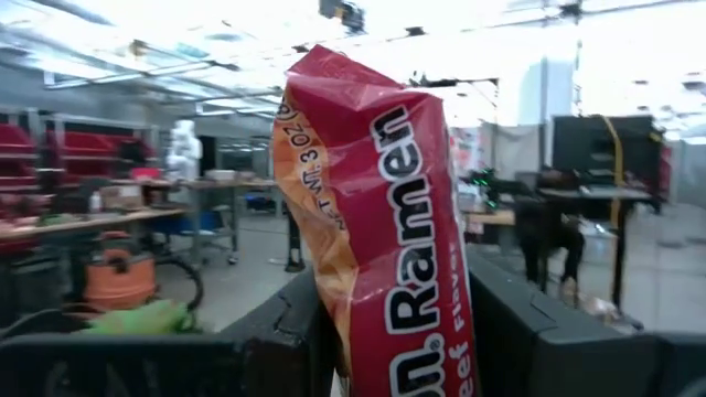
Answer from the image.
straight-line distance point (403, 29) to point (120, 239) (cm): 339
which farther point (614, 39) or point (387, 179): point (614, 39)
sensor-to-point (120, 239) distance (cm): 278
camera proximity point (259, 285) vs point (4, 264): point (4, 264)
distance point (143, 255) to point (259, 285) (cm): 100
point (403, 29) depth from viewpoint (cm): 387
